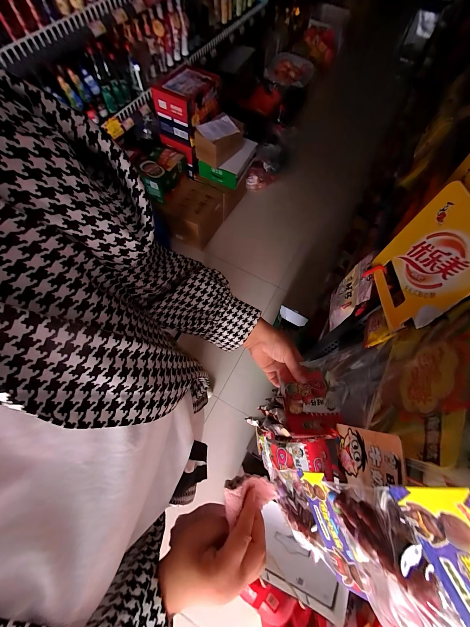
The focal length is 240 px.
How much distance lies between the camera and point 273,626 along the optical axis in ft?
2.85

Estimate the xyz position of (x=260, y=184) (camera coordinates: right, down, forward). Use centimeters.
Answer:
(21.5, -107.3, 200.4)

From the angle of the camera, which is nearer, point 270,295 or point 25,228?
point 25,228

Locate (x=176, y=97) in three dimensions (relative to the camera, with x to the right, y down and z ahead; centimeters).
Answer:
(-31.7, -117.6, 131.5)

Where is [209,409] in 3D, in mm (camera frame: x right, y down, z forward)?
(-145, 546, 1376)

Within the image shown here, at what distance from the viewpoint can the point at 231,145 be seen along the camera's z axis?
1484 millimetres

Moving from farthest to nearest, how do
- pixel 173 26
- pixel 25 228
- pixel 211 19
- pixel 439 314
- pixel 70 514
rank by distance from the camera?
pixel 211 19
pixel 173 26
pixel 439 314
pixel 70 514
pixel 25 228

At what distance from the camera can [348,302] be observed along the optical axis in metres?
0.47

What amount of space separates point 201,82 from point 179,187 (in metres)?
0.56

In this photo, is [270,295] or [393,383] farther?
[270,295]

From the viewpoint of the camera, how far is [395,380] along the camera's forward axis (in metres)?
0.33

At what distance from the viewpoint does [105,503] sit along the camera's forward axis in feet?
0.61

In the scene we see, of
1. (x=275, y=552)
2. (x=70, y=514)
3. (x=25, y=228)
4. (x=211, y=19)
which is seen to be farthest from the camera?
(x=211, y=19)

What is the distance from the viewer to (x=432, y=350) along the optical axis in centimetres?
28.6

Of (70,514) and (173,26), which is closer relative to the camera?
(70,514)

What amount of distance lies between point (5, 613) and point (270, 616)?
1245 mm

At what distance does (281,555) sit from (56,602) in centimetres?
81.3

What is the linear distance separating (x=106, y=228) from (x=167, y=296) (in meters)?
0.16

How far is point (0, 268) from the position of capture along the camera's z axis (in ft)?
0.45

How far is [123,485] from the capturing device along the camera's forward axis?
19.6 centimetres

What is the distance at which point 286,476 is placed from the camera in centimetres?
39.4

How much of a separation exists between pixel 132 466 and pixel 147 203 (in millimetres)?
229

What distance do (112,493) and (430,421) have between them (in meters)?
0.30
